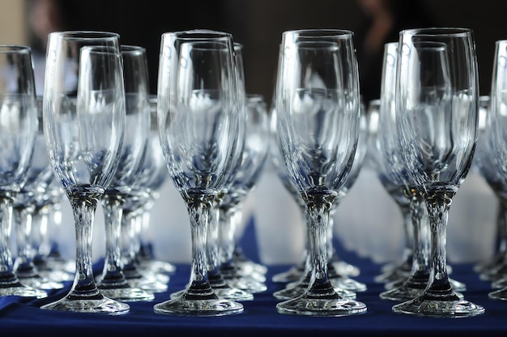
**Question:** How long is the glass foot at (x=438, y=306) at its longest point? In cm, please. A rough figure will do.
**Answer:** 6cm

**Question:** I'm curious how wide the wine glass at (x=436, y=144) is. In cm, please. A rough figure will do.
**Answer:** 5cm

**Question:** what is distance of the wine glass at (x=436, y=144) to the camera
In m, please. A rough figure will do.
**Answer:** 1.00m

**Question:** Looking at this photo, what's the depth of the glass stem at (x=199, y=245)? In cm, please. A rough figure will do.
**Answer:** 102cm

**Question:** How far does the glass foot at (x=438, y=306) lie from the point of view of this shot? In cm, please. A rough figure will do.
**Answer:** 98cm

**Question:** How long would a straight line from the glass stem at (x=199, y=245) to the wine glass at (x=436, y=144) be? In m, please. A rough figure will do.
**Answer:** 0.18m

